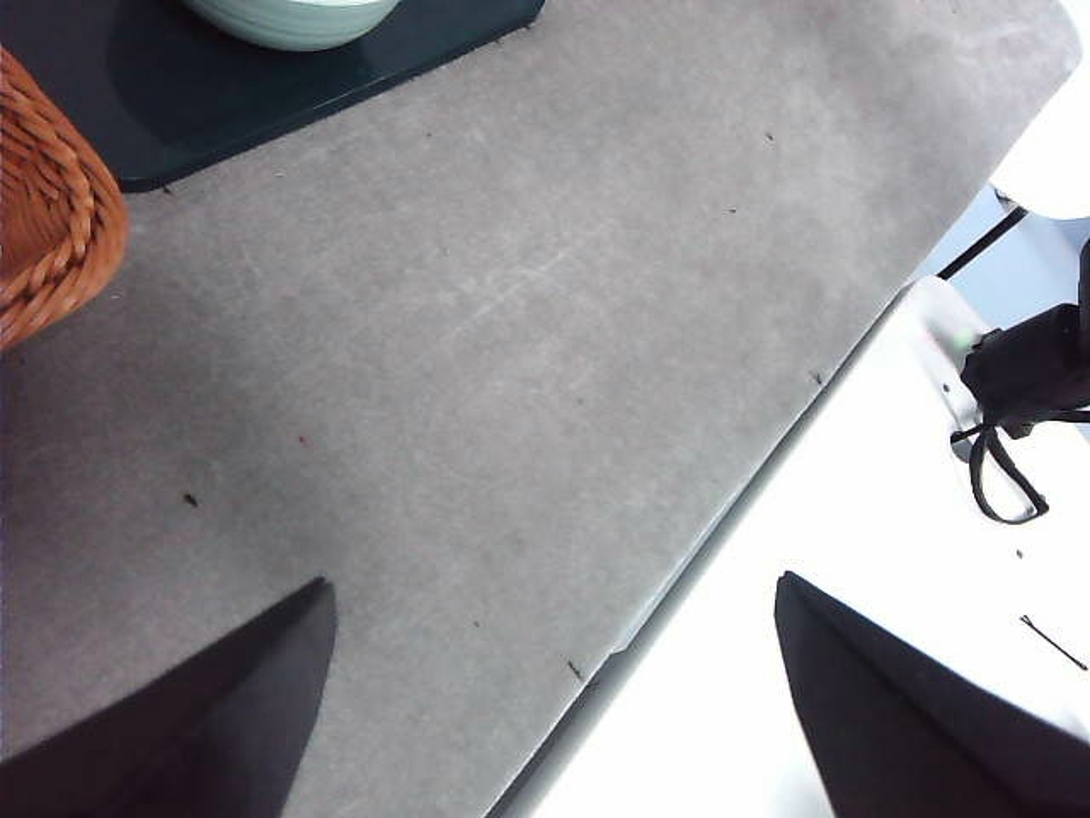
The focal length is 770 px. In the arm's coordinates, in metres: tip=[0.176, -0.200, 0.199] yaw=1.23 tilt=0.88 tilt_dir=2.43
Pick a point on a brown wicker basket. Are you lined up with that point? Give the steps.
Brown wicker basket: pixel (62, 205)
Where the gripper would land if lowered straight down: (357, 696)
Gap right in the image ≈ -0.110 m
Gap up in the image ≈ 0.124 m
Image right, in the arm's axes = (cos(yaw), sin(yaw)) = (cos(1.23), sin(1.23)) = (0.334, 0.942)
Image up, in the arm's axes = (-sin(yaw), cos(yaw)) = (-0.942, 0.334)
Move = gap right · image right + gap up · image up = -0.110 · (0.334, 0.942) + 0.124 · (-0.942, 0.334) = (-0.154, -0.062) m
New position = tip + move = (0.176, -0.200) + (-0.154, -0.062) = (0.022, -0.262) m
Distance to move = √((-0.154)² + (-0.062)²) = 0.166 m
Lined up (within 0.02 m)? 0.166 ≥ 0.02, so no
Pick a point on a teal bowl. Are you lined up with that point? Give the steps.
Teal bowl: pixel (312, 34)
Where the gripper would land if lowered straight down: (357, 696)
Gap right in the image ≈ -0.052 m
Gap up in the image ≈ 0.240 m
Image right, in the arm's axes = (cos(yaw), sin(yaw)) = (cos(1.23), sin(1.23)) = (0.334, 0.942)
Image up, in the arm's axes = (-sin(yaw), cos(yaw)) = (-0.942, 0.334)
Move = gap right · image right + gap up · image up = -0.052 · (0.334, 0.942) + 0.240 · (-0.942, 0.334) = (-0.243, 0.031) m
New position = tip + move = (0.176, -0.200) + (-0.243, 0.031) = (-0.067, -0.169) m
Distance to move = √((-0.243)² + 0.031²) = 0.245 m
Lined up (within 0.02 m)? 0.245 ≥ 0.02, so no
